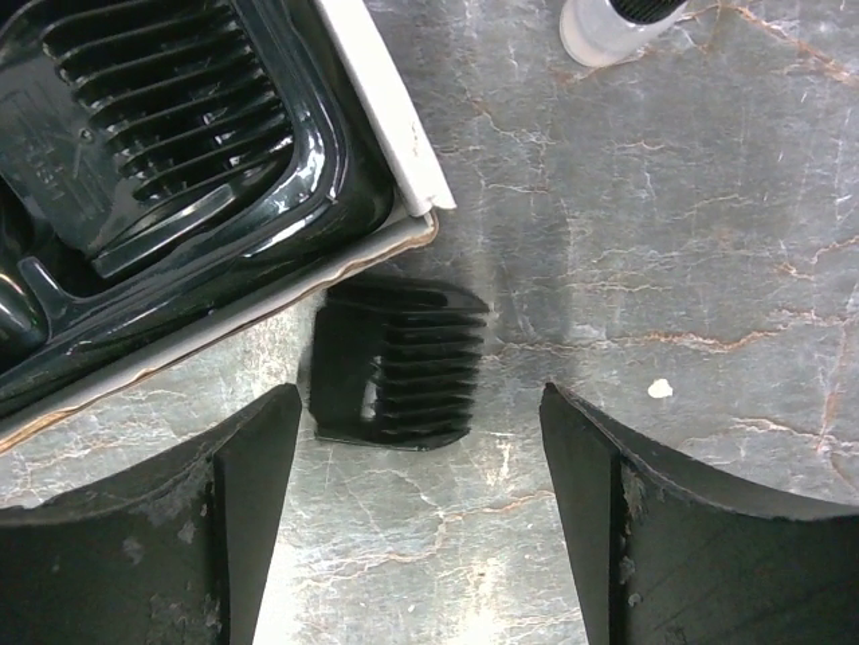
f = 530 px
The small cylinder at pixel (x=600, y=30) is positioned to the gripper's right.
The lateral move that lines the hand up with the black comb guard at pixel (x=397, y=341) is 0.6cm left.
In this image, the depth of the small cylinder at pixel (x=600, y=30) is roughly 11.6cm.
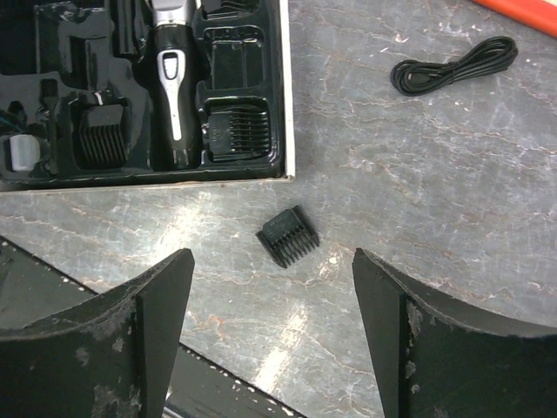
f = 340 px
The black-and-silver clipper at pixel (x=175, y=43) is positioned to the gripper's left.
The lateral move that lines the hand up with the small black brush at pixel (x=49, y=86) is 19.6cm left.
In this image, the depth of the small black brush at pixel (x=49, y=86) is roughly 29.5cm.
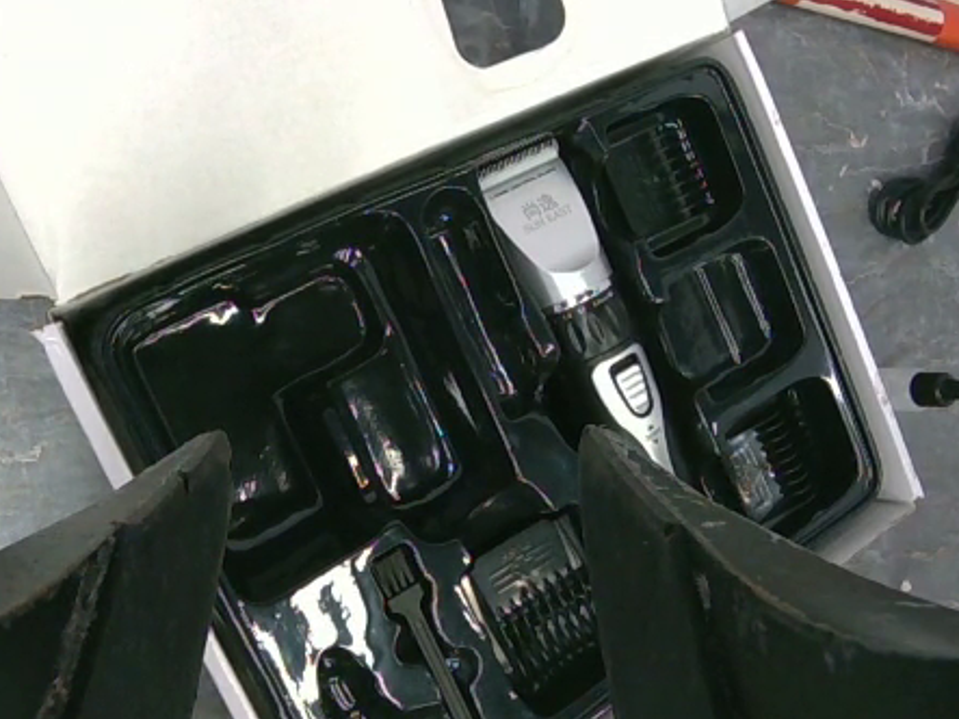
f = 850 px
The white box at pixel (x=128, y=35) is positioned to the gripper's left.
In this image, the depth of the white box at pixel (x=128, y=35) is roughly 22.7cm.
